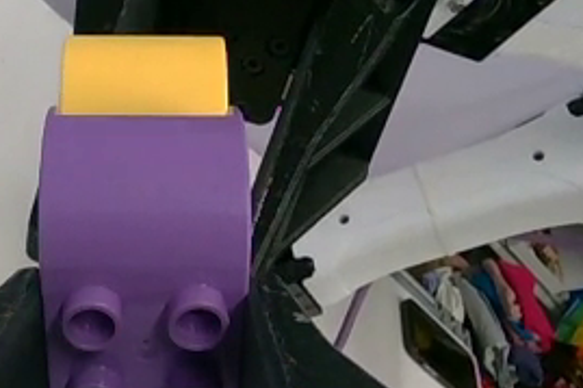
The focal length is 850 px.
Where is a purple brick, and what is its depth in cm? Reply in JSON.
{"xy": [139, 280], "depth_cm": 12.5}
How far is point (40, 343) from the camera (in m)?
0.13
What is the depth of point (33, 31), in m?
0.70
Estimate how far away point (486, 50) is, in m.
0.32
